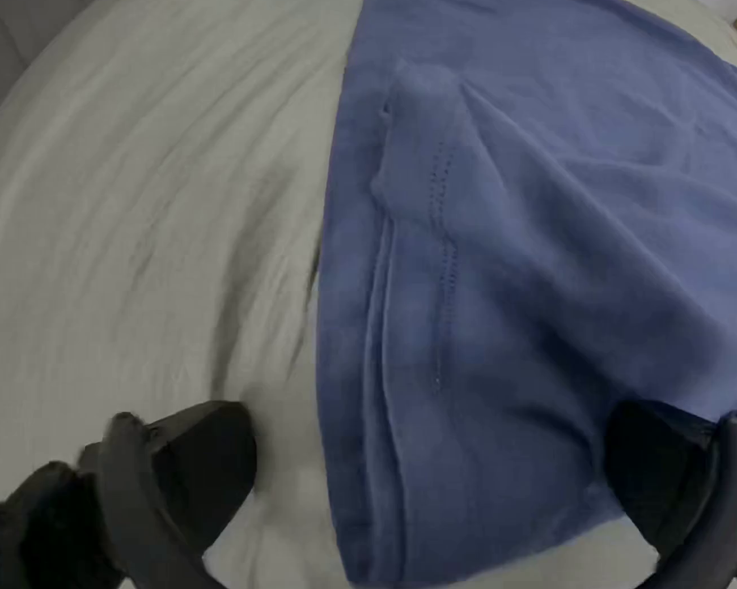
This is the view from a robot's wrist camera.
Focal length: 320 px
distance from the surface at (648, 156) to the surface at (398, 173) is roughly 122mm
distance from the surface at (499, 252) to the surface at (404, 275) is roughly 27mm
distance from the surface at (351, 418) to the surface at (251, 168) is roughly 87mm
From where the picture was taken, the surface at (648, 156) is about 100mm away.
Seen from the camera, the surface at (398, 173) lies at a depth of 93mm.
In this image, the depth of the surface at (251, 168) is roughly 105mm.
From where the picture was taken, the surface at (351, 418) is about 87mm away.
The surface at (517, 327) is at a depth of 79mm.
